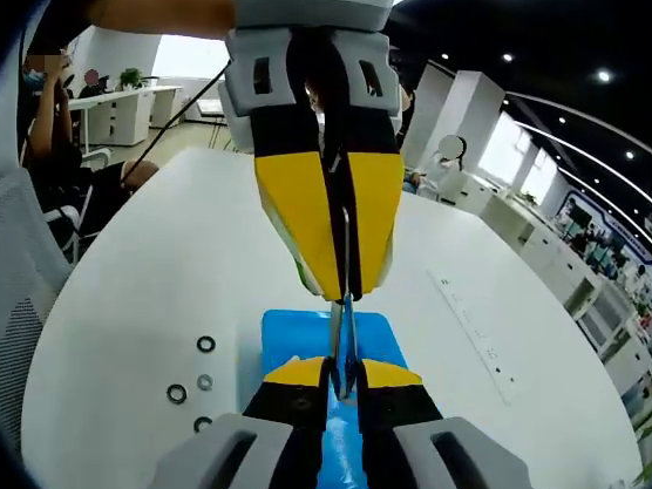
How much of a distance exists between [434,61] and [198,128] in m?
4.450

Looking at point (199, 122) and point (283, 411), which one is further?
point (199, 122)

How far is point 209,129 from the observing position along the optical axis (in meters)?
3.611

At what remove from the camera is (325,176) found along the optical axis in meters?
0.074

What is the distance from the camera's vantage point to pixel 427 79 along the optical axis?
3559mm

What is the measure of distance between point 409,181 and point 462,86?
113.15 inches

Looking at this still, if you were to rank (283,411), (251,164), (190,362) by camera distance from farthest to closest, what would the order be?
(251,164) > (190,362) > (283,411)

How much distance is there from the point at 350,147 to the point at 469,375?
12.79 inches

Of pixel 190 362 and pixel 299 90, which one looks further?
pixel 190 362

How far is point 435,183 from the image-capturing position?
2.014m

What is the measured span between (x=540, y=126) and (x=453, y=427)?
5893mm

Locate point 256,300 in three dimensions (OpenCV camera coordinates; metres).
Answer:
(-0.081, 0.065, 0.274)

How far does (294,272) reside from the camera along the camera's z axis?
13.18 inches

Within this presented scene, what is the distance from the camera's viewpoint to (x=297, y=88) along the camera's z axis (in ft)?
0.269

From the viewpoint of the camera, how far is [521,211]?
224.7cm

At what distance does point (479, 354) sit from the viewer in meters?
0.290

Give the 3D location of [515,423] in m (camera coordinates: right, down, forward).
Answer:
(0.244, 0.240, 0.187)

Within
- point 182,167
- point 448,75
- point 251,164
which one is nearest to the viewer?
point 182,167

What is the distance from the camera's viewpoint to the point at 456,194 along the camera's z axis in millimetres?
3233

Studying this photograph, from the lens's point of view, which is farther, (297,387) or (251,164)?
(251,164)

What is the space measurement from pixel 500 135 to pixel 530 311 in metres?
5.087

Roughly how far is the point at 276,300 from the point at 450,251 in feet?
1.492

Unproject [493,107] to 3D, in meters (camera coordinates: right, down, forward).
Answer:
(2.834, -2.422, 3.082)
